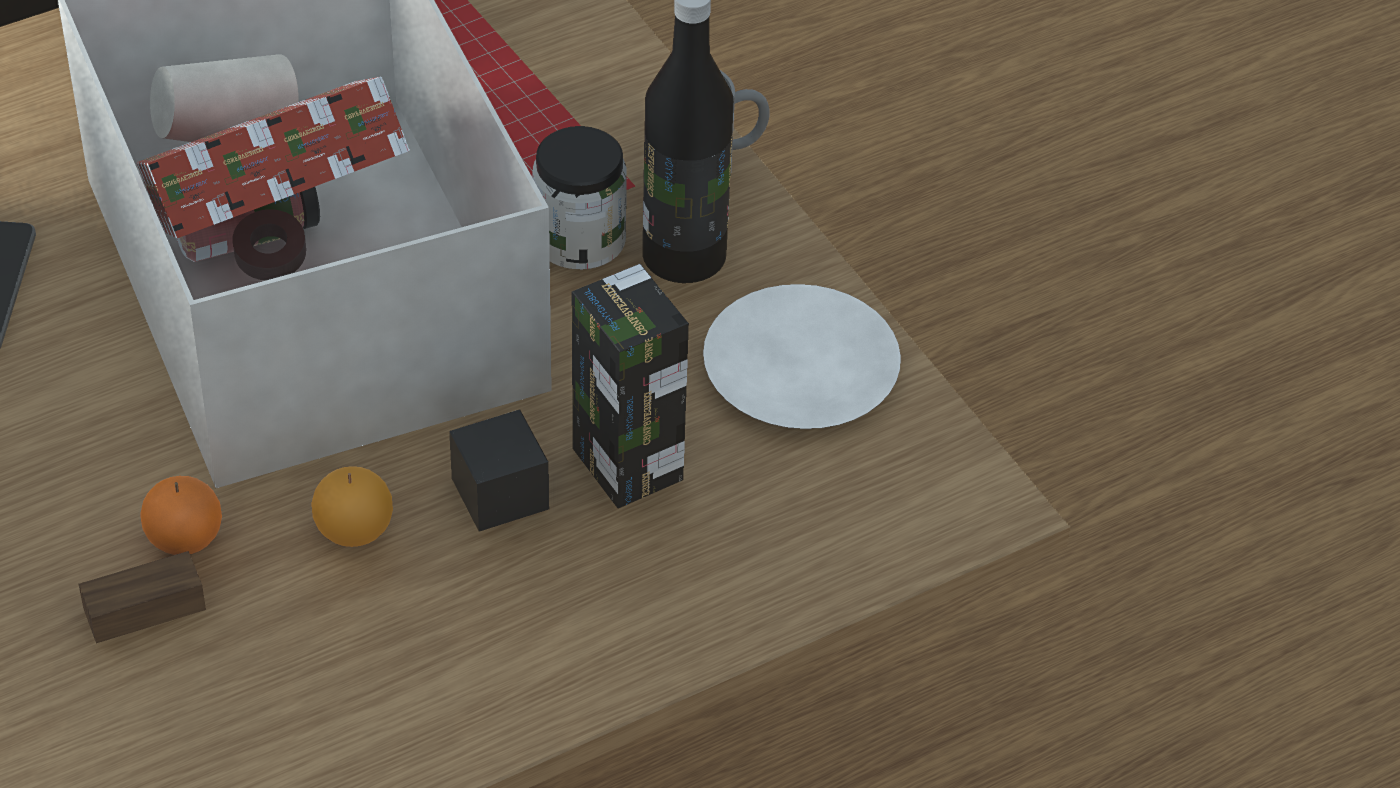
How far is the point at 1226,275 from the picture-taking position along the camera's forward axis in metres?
3.65

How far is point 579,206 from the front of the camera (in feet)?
8.63

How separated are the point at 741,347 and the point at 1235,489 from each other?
991mm

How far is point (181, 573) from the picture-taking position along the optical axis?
240.8 centimetres

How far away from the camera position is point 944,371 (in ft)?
11.60

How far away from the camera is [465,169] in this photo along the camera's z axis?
2.65 metres

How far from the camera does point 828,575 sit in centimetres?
246.8

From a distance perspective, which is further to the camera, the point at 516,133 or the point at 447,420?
the point at 516,133

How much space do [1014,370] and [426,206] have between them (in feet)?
3.34

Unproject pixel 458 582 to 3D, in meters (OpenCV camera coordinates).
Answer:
(-0.197, 0.154, 2.452)

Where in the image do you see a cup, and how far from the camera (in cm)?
(219, 95), 259.5 cm

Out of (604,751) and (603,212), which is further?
(603,212)

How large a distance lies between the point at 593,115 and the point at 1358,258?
4.077 ft

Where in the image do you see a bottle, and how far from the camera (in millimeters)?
(687, 155), 2574 millimeters

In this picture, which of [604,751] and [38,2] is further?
[38,2]

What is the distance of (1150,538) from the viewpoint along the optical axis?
132.69 inches

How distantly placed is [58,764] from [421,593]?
320 mm

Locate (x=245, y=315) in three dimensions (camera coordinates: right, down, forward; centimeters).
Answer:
(-36.0, -6.2, 238.2)

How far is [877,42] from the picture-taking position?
392.6cm
